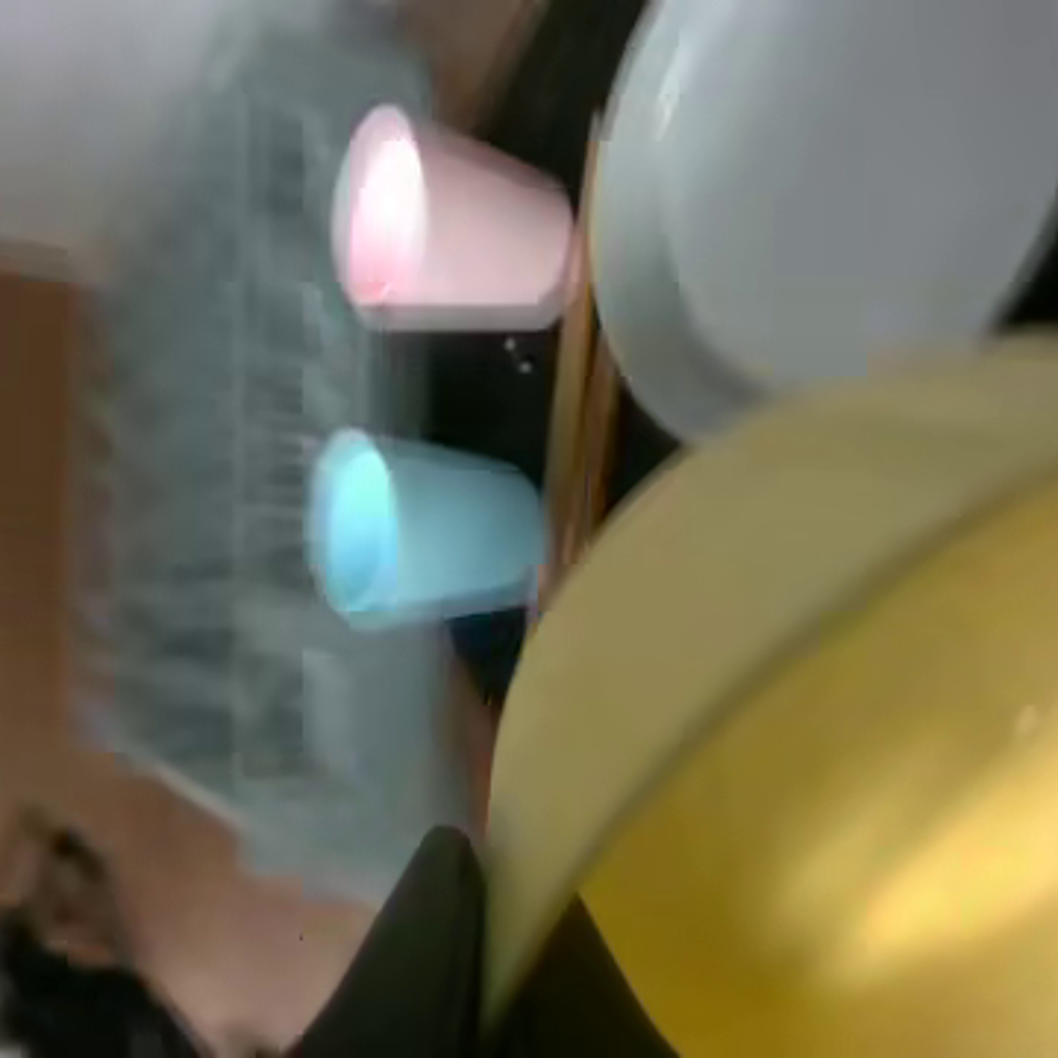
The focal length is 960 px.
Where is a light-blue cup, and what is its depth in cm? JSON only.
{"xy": [427, 530], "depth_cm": 38.0}
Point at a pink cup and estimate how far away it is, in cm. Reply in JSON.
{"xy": [454, 221], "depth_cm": 36.9}
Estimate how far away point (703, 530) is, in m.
0.09
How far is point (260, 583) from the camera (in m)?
0.48
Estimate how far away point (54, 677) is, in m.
1.03
